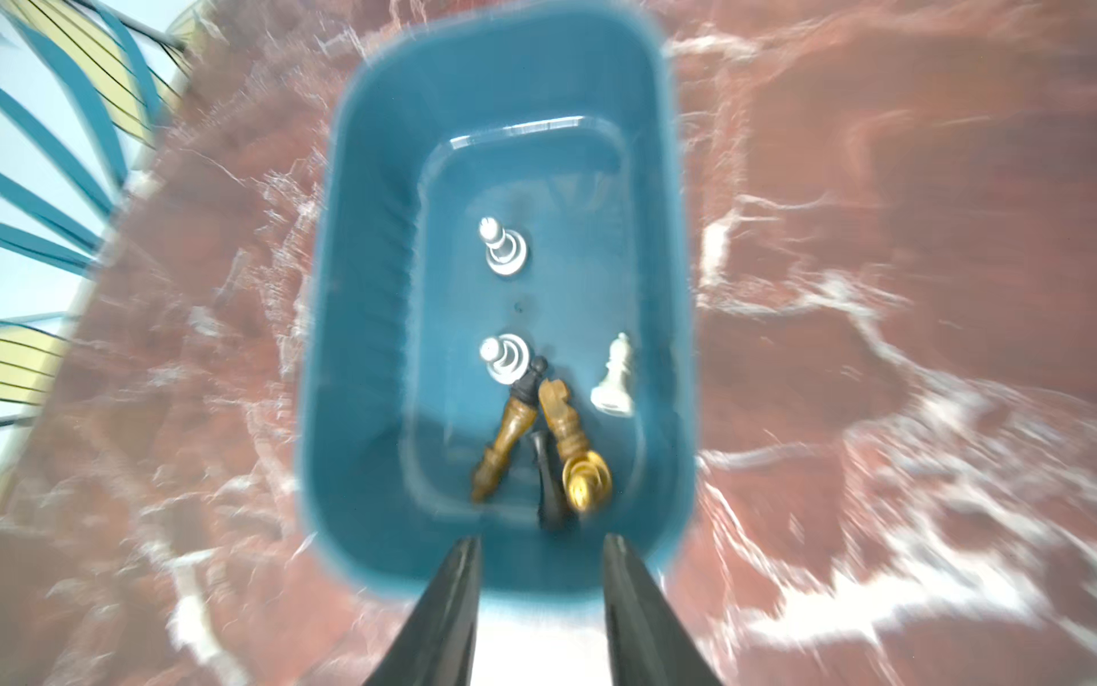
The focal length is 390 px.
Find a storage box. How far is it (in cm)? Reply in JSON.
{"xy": [368, 297], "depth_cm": 21.0}
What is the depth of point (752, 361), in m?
0.194
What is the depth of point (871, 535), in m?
0.171
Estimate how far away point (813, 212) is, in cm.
20.0
